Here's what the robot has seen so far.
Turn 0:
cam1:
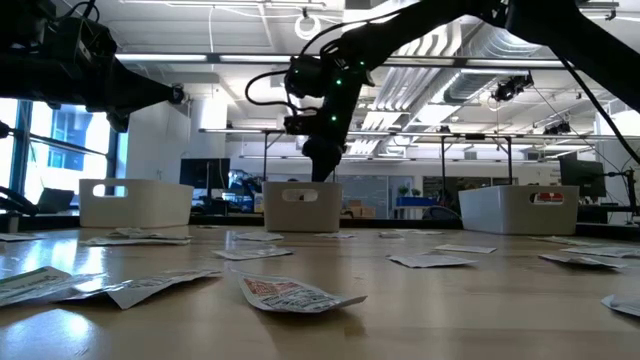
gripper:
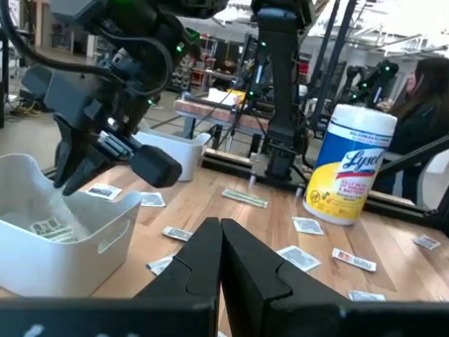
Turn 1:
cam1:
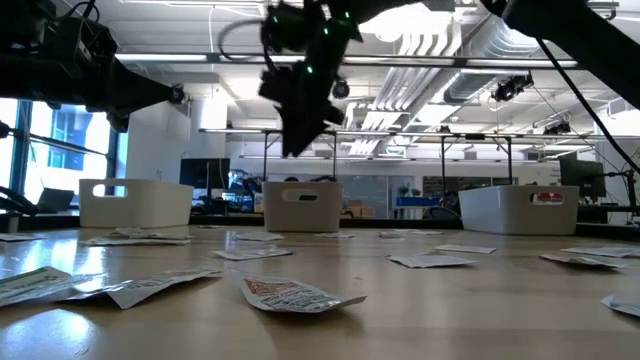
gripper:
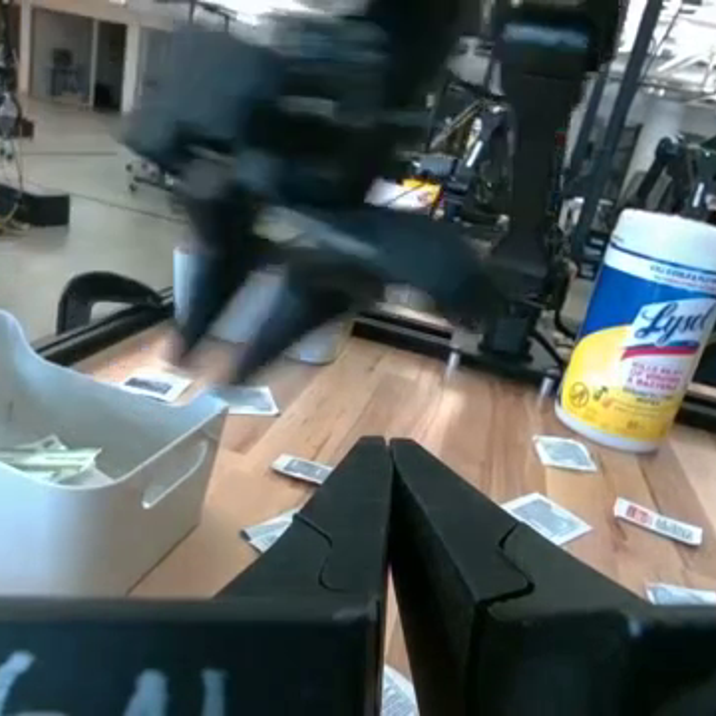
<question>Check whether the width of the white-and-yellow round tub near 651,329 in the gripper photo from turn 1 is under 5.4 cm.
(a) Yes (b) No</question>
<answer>b</answer>
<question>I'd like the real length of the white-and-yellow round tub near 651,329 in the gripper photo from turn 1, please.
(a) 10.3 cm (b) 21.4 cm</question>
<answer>b</answer>
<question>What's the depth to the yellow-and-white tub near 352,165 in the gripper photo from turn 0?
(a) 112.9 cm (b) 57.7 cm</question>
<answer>b</answer>
